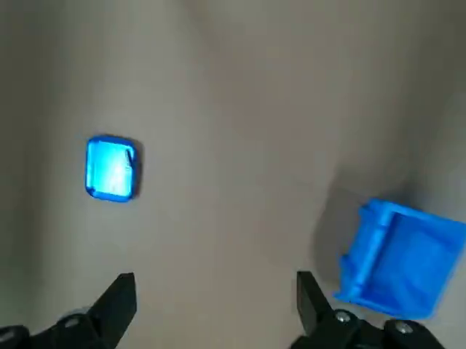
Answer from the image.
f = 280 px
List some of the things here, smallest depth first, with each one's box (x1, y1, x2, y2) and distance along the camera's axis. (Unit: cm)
- blue plastic bin: [336, 199, 466, 319]; 44.6 cm
- shiny blue block: [85, 136, 138, 202]; 47.9 cm

